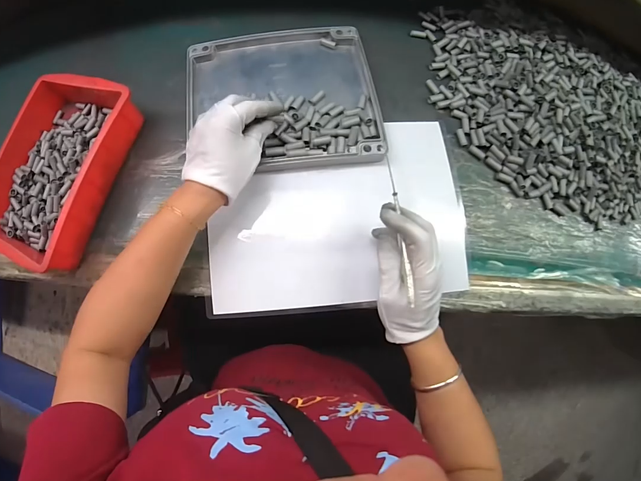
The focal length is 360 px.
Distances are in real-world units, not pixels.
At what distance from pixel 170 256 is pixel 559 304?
478 mm

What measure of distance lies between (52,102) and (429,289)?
0.559 m

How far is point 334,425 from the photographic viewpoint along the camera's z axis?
25.1 cm

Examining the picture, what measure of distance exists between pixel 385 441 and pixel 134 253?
0.879 feet

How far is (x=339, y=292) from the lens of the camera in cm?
39.0

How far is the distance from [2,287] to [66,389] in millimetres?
776

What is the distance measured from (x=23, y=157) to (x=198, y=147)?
31.2 cm

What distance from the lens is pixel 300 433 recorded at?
237 millimetres

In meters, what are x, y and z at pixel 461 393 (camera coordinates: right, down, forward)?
(0.155, 0.155, 0.339)

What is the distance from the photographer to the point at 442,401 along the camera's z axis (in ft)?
1.111

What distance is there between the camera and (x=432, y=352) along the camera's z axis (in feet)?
1.145

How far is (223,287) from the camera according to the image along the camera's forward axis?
0.389 metres

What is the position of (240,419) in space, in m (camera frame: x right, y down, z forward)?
(-0.052, 0.123, 0.222)

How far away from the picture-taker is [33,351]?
708 mm

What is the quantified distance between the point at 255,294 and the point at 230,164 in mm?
145

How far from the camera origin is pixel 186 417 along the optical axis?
22.4 cm

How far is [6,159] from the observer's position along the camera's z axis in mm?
353

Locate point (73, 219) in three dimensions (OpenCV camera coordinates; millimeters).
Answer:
(-276, -30, 340)
